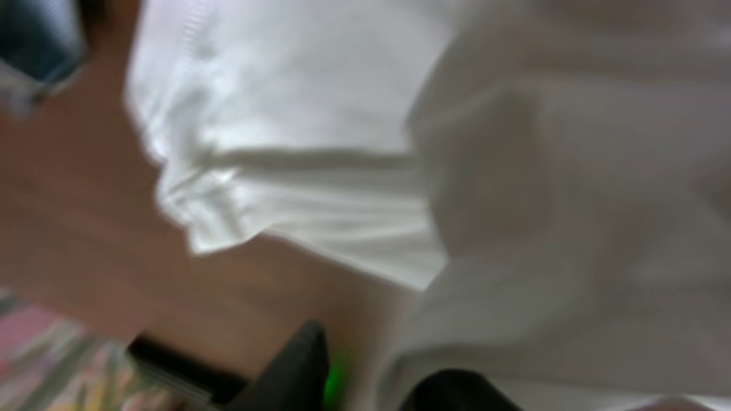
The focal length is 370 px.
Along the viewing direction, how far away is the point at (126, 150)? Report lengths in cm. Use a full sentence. The range from the camera to the point at (126, 150) is 20.2 cm.
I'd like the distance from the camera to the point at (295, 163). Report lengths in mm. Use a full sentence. In camera coordinates, the point at (295, 163) has a depth of 167 mm.
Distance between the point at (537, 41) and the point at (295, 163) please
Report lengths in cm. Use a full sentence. The point at (537, 41) and the point at (295, 163) are 10.6 cm apart.
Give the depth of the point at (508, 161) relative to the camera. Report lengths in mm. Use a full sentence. The point at (508, 161) lies at roughly 129 mm from the camera.
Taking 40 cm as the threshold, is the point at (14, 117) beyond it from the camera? no
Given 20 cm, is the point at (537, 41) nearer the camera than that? yes
